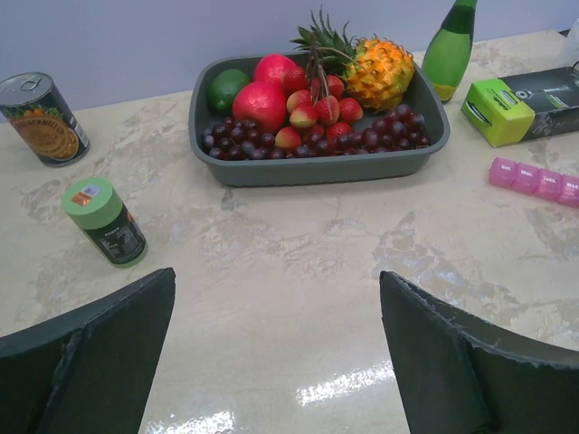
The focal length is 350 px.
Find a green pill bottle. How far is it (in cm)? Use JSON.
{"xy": [91, 201], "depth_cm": 34.3}
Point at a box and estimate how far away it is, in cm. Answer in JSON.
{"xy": [513, 108], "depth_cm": 50.9}
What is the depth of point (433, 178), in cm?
49.8
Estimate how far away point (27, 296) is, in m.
0.396
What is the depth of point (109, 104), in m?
0.606
